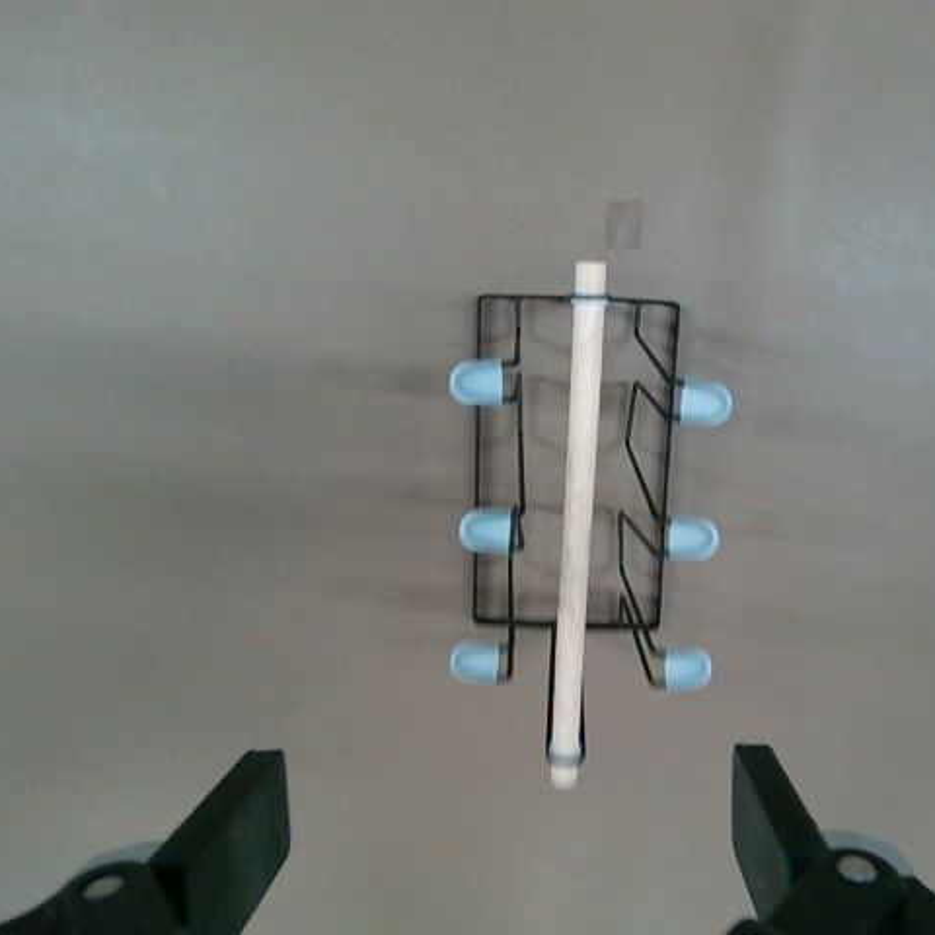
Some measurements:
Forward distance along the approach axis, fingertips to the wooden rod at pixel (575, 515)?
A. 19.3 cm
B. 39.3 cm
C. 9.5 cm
A.
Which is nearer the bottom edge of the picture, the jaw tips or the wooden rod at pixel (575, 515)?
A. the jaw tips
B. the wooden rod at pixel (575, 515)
A.
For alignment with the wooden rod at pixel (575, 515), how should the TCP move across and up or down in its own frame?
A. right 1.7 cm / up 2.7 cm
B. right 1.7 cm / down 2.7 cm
A.
